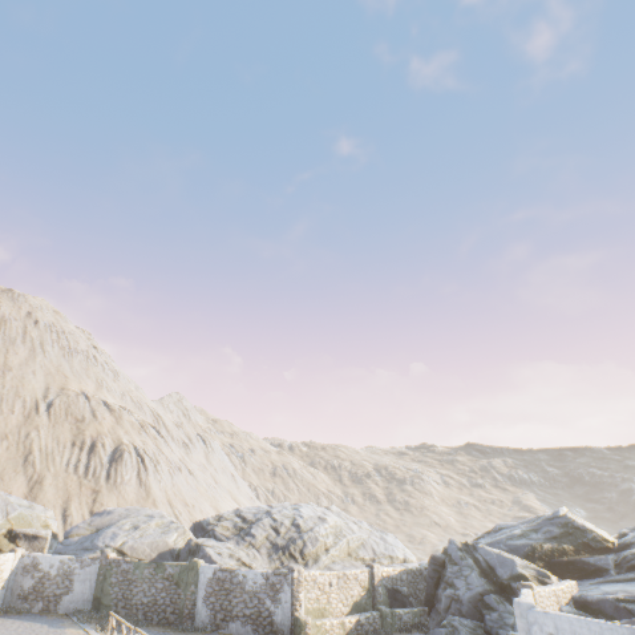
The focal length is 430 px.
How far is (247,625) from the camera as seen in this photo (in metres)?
22.9

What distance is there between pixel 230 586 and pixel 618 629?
17561 mm

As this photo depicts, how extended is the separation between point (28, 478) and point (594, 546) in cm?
5422

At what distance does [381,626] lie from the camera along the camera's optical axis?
25.1m

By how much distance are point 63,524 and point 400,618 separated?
36.0 m

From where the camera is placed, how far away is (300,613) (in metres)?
22.8

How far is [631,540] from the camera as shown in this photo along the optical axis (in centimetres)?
2998

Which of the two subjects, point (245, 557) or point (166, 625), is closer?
point (166, 625)

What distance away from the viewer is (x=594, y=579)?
89.2ft

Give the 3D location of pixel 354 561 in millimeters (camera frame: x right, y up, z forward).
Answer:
(2396, -17904, 32485)

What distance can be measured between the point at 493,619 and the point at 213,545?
16713mm

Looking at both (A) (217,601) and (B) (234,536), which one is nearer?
(A) (217,601)

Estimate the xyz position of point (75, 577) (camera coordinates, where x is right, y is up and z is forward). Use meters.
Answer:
(-15.19, -16.10, 25.60)

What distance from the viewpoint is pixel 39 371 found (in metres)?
69.4

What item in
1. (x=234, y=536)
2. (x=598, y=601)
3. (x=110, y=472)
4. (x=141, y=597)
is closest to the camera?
(x=598, y=601)

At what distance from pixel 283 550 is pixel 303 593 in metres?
7.88

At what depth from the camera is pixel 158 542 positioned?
2888 centimetres

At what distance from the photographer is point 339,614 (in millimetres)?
24526

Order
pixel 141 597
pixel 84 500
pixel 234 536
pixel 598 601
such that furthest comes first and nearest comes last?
pixel 84 500 → pixel 234 536 → pixel 141 597 → pixel 598 601

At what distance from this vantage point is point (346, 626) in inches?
930

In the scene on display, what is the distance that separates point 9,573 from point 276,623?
56.1ft

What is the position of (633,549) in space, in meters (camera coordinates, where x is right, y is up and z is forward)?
(18.44, -13.72, 27.94)

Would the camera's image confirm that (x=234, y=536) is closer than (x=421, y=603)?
No
